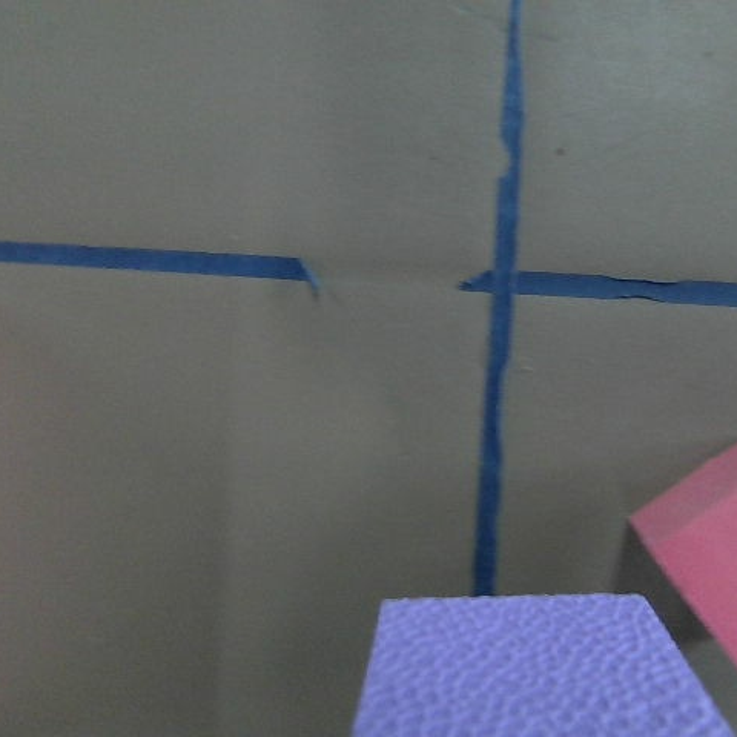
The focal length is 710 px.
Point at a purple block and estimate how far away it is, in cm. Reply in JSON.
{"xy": [484, 667], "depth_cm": 12.7}
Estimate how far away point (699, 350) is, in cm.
29.7
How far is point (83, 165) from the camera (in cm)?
32.9
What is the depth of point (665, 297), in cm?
29.9
